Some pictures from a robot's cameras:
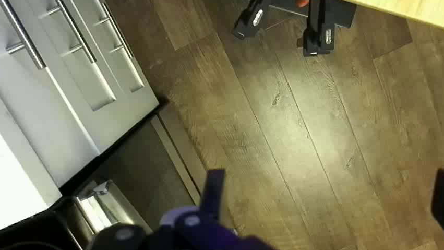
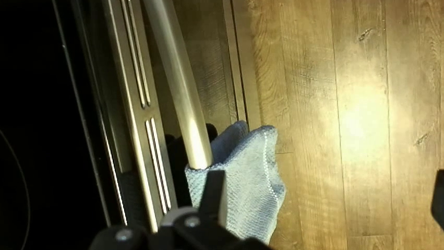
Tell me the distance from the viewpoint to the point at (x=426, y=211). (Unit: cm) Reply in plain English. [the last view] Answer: That's 119 cm.
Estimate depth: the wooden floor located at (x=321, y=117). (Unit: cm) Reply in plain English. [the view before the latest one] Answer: It's roughly 136 cm from the lens.
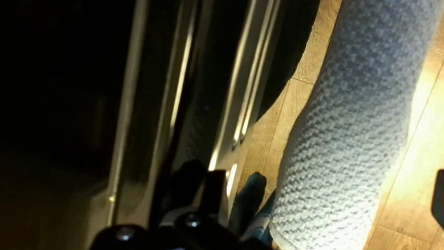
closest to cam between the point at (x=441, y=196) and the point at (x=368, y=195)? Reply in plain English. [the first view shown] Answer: The point at (x=441, y=196) sits closer.
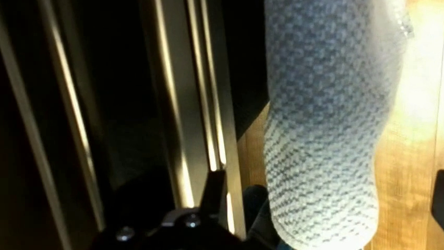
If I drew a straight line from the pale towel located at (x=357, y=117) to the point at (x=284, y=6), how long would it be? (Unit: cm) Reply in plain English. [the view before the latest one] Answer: The distance is about 8 cm.
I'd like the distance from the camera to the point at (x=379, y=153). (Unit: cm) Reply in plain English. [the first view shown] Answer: Somewhere near 138 cm.
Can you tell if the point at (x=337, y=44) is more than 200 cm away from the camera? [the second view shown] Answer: No
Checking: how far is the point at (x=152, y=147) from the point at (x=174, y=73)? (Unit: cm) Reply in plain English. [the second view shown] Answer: Best guess: 9 cm.
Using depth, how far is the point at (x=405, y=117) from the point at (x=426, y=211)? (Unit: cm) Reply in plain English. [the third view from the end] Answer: roughly 32 cm
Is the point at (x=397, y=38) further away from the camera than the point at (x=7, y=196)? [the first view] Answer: Yes
